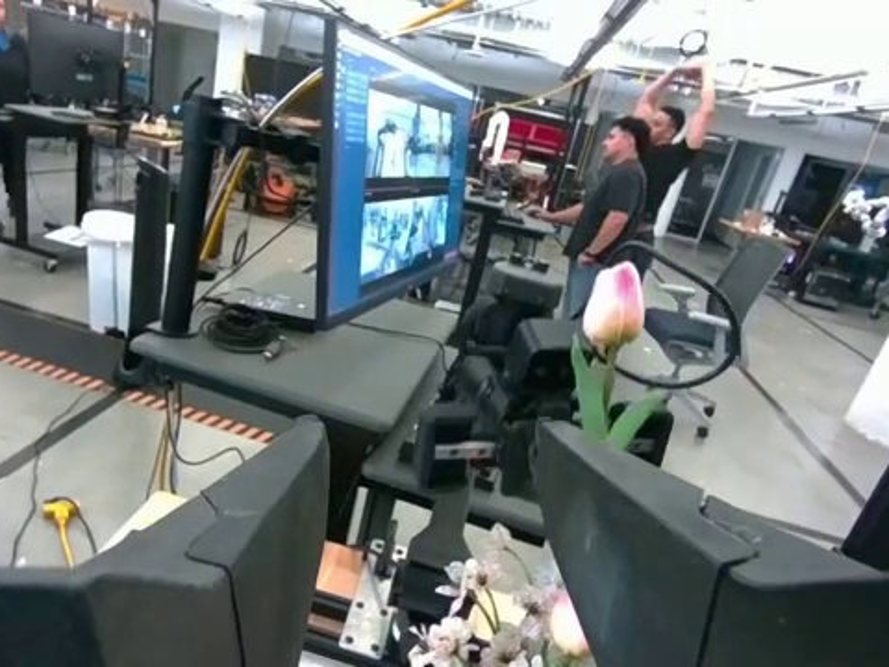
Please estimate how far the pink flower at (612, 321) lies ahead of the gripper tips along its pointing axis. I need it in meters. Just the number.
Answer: 0.222
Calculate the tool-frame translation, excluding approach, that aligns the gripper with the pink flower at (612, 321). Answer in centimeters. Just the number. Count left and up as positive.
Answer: (-11.8, -5.0)
